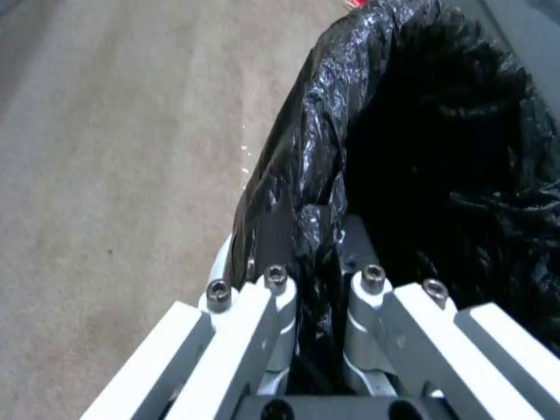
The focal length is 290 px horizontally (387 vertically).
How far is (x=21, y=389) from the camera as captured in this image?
36.0 cm

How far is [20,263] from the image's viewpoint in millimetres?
418

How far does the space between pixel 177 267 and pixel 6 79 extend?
442 mm

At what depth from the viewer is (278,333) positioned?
88 millimetres

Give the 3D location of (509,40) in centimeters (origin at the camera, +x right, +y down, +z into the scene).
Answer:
(65.8, -36.8, 82.4)

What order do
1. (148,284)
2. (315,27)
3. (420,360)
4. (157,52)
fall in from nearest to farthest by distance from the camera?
(420,360), (148,284), (157,52), (315,27)

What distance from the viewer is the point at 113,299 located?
435 mm

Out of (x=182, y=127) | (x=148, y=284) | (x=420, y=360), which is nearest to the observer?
(x=420, y=360)

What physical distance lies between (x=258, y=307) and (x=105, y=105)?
25.33 inches

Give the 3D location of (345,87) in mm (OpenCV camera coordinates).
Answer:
(28, -40, 124)

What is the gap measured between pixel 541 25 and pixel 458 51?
0.878m

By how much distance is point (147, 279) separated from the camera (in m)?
0.462

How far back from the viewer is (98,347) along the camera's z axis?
0.402m

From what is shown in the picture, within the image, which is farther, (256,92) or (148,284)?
(256,92)

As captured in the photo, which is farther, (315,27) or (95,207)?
(315,27)

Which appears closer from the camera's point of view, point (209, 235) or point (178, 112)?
point (209, 235)

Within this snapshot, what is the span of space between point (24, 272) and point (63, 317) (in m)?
0.081

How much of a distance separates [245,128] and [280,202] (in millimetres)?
580

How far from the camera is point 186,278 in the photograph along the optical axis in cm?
48.1

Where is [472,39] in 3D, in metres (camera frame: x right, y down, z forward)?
(0.105, -0.071, 0.157)

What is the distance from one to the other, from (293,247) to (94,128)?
0.601 meters

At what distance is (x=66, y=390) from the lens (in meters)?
0.372

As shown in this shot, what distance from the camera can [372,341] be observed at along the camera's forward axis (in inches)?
3.50
